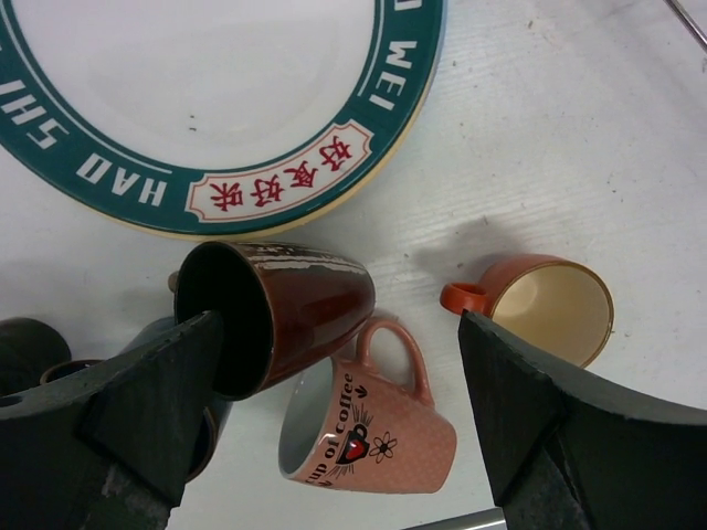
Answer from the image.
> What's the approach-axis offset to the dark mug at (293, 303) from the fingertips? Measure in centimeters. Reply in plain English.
The forward offset of the dark mug at (293, 303) from the gripper's fingertips along the approach axis is 2.1 cm.
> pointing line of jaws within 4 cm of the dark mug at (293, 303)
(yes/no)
Yes
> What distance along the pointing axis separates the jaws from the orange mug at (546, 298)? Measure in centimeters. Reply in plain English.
Moving straight along its axis, the tool tip reaches the level of the orange mug at (546, 298) after 7.4 cm.
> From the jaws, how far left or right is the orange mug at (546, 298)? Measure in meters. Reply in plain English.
With respect to the gripper tips, the lateral displacement of the orange mug at (546, 298) is 0.118 m right.
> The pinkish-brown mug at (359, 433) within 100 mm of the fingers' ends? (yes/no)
Yes
